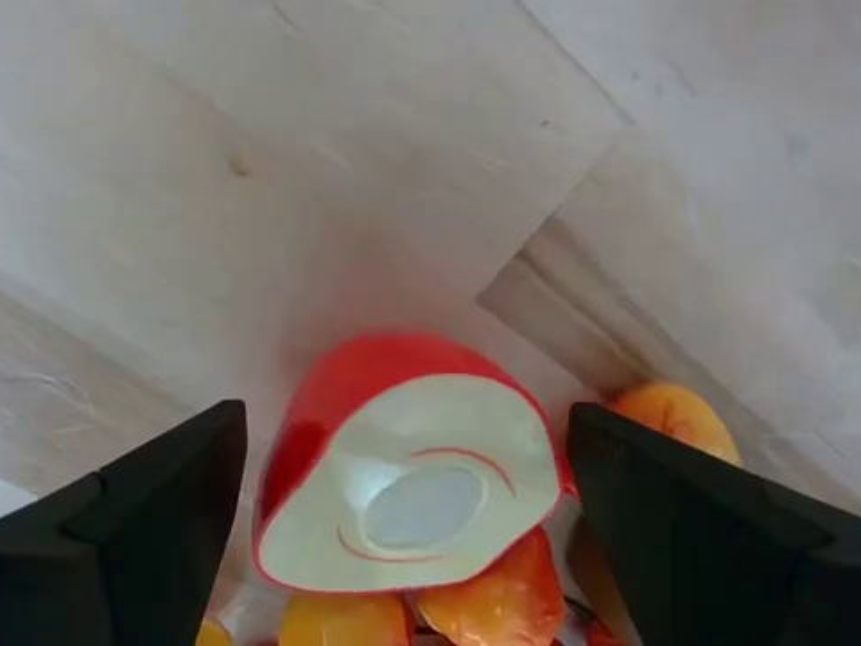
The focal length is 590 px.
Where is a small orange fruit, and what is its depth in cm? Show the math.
Location: (327, 619)
Edges: (284, 619), (411, 619)
Size in the image = 411 - 284 = 127 px
Physical size ≈ 2.9 cm
Depth = focal length × physical size / size in the image = 590 × 2.9 / 127 = 13.5 cm
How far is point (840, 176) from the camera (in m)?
0.116
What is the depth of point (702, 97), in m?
0.106
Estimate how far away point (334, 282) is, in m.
0.113
